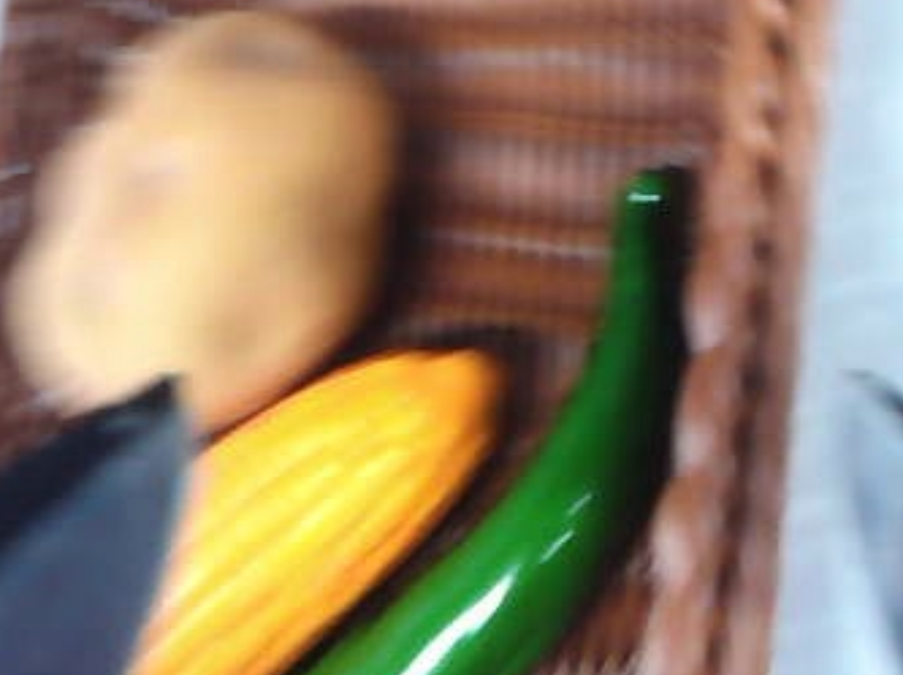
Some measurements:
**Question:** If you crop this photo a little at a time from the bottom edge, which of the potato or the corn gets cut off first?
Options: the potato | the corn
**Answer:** the corn

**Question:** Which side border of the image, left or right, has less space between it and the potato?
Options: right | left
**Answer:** left

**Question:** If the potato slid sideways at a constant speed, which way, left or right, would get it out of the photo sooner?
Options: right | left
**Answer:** left

